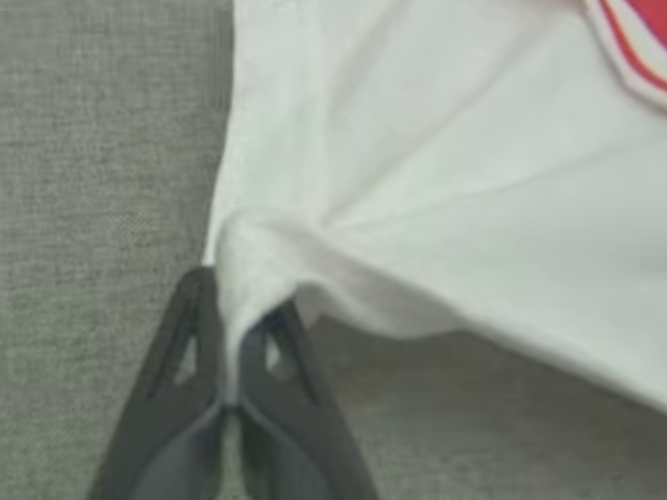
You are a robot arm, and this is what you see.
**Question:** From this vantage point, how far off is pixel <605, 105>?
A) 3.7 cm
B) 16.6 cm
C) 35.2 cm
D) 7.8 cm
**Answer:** B

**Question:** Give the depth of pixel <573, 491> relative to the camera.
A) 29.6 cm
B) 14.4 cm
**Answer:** B

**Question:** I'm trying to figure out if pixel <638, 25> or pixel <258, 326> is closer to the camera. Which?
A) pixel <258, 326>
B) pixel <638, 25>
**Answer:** A

